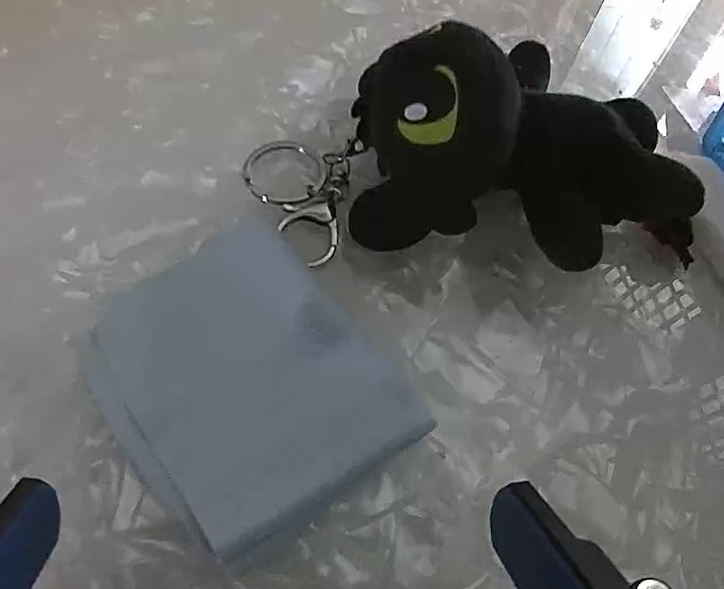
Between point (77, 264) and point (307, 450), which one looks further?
point (77, 264)

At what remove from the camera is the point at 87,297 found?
0.462ft

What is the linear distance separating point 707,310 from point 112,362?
0.245 meters

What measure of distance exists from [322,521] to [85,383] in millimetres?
78

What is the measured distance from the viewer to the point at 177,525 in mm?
117

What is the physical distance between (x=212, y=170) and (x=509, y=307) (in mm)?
115

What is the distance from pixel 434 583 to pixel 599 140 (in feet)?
0.477

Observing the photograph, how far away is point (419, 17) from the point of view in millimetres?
253

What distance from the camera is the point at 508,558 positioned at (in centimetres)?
9.8

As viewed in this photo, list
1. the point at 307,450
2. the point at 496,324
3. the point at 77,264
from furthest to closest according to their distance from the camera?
the point at 496,324 → the point at 77,264 → the point at 307,450

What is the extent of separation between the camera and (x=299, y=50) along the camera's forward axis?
216 millimetres

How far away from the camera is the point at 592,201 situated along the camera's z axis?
161 millimetres

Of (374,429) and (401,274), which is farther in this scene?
(401,274)

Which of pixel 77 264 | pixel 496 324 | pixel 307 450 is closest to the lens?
pixel 307 450

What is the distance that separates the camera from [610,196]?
160 millimetres

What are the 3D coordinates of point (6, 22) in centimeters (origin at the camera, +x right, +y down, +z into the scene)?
(-18.1, -15.4, 19.7)

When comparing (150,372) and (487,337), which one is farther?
(487,337)

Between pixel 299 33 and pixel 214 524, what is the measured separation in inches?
8.43

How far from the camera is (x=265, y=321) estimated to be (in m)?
0.139

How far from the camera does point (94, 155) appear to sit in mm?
166

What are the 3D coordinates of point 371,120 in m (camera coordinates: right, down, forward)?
(0.004, -0.056, 0.159)

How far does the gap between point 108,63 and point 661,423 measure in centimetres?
27.2

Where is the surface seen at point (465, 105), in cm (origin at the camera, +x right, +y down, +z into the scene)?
(3.1, -5.3, 13.7)
